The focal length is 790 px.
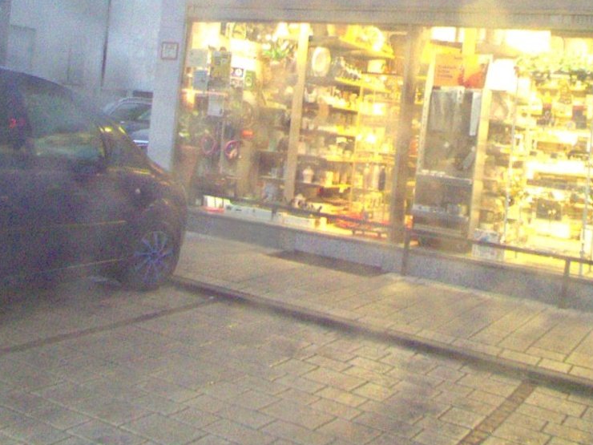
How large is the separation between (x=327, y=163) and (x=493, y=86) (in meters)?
2.40

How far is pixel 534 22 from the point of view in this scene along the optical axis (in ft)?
24.0

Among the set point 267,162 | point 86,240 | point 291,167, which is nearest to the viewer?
point 86,240

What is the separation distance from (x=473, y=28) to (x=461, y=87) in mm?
609

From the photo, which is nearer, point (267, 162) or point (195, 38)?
point (195, 38)

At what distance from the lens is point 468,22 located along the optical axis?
299 inches

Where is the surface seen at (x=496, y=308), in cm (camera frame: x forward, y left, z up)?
(693, -173, -71)

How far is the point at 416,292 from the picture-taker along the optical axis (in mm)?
7242

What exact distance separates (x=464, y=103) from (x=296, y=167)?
2183 mm

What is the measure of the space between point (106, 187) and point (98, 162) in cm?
19

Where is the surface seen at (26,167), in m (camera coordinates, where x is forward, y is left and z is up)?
(4.96, 1.69, 0.33)

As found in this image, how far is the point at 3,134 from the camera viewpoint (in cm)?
494

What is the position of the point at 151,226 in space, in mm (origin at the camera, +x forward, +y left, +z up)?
(6234, 1133, -24)

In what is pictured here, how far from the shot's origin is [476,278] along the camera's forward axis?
24.9 feet

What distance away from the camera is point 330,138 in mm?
9745

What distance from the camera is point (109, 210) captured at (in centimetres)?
572

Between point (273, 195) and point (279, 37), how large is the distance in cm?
180

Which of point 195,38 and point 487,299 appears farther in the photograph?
point 195,38

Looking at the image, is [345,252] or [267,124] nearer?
[345,252]

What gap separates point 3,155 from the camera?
477cm

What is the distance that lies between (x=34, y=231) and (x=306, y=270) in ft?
10.6

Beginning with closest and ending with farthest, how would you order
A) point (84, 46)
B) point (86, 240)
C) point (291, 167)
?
point (86, 240) < point (291, 167) < point (84, 46)

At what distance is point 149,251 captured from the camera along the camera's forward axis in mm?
6283
